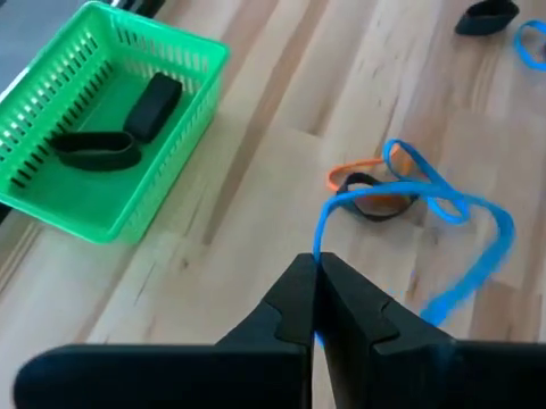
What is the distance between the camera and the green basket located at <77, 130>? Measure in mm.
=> Approx. 280 millimeters.
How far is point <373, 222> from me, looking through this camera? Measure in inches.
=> Approx. 10.2 inches.
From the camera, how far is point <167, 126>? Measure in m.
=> Approx. 0.284 meters.
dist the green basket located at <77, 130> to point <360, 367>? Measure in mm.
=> Approx. 283 millimeters.
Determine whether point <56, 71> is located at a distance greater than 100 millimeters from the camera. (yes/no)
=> Yes.
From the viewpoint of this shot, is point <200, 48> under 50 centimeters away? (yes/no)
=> Yes.
